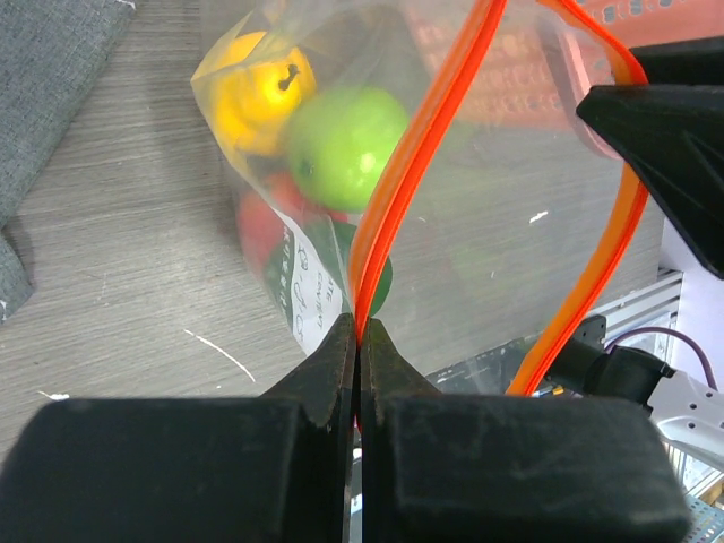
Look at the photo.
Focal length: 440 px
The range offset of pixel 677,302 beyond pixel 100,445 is 714 millimeters.
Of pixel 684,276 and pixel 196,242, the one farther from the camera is pixel 684,276.
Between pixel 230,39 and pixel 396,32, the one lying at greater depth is pixel 396,32.
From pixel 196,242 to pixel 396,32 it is 243 millimeters.
